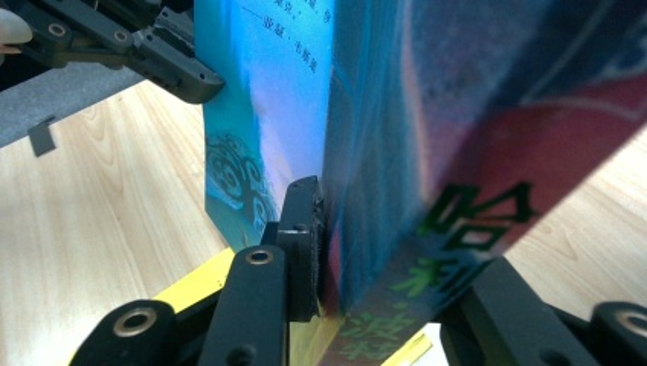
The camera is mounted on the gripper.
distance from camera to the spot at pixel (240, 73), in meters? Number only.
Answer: 0.160
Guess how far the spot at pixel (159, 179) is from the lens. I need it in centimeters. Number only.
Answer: 32.1
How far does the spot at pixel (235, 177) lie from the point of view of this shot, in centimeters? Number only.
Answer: 20.7
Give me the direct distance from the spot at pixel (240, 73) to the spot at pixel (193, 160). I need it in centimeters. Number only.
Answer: 19.4
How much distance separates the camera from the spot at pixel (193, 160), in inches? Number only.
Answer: 12.9
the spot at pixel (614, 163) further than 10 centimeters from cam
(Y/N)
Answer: Y
